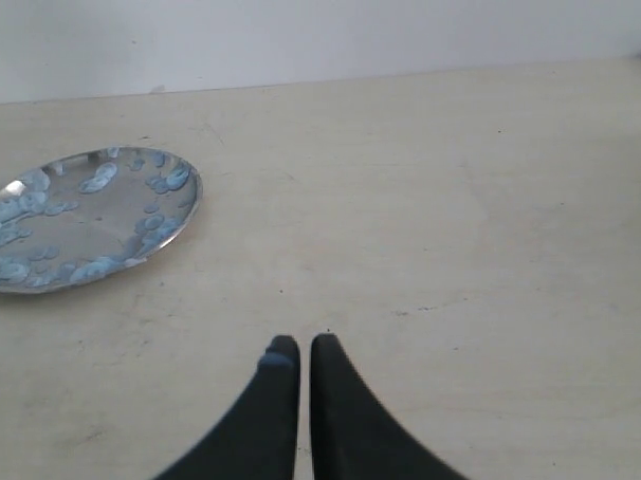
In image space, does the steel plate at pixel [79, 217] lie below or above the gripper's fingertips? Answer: above
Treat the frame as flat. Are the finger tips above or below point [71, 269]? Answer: below
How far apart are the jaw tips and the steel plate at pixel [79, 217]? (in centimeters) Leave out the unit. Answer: 40.8
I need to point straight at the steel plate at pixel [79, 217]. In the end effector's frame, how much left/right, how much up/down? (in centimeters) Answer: left 20.2 and down 7.9
